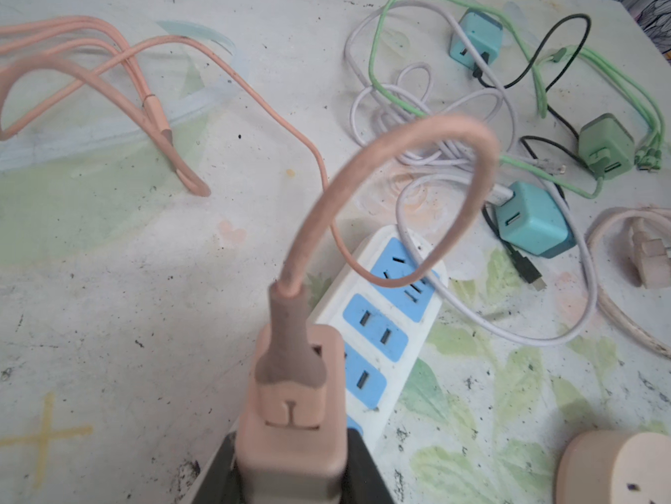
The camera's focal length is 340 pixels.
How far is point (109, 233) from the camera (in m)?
0.174
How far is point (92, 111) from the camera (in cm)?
19.9
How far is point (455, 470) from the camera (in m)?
0.177
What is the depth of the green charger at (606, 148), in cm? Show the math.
Actual size ≈ 5.3 cm
Edges: (589, 122), (622, 173)
Apparent size = √((622 - 589)² + (173 - 122)²) = 61 px
Distance = focal length × actual size / apparent size = 340 × 5.3 / 61 = 29.5 cm
